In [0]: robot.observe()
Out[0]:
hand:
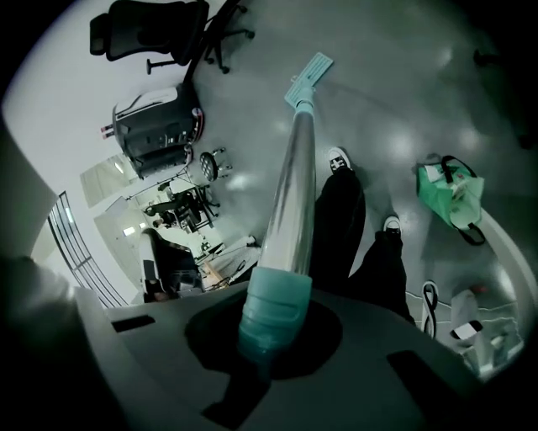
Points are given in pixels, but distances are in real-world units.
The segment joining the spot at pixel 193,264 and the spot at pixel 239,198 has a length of 1.4 metres.
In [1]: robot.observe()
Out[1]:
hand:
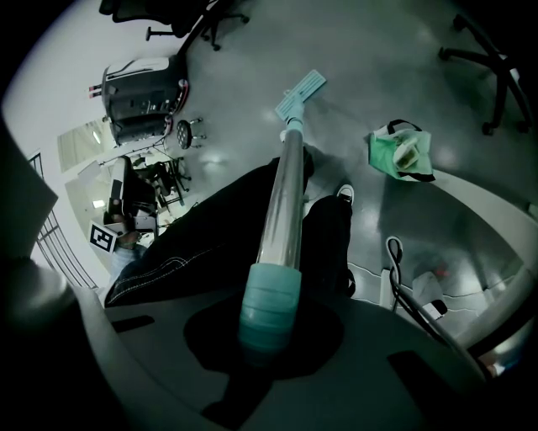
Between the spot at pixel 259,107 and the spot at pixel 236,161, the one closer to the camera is the spot at pixel 259,107.
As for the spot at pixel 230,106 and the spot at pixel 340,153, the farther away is the spot at pixel 230,106.
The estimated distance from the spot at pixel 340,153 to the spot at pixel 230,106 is 1.0 metres.
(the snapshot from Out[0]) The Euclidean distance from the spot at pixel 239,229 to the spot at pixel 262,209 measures 0.9 metres.
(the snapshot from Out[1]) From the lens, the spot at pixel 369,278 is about 0.8 metres away.
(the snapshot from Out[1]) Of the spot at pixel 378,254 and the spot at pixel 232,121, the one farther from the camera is the spot at pixel 232,121.
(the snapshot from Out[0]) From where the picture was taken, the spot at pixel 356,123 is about 0.5 metres away.
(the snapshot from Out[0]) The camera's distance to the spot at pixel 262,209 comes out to 1.4 metres.
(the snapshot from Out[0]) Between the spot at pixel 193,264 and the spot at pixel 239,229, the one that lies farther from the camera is the spot at pixel 239,229.
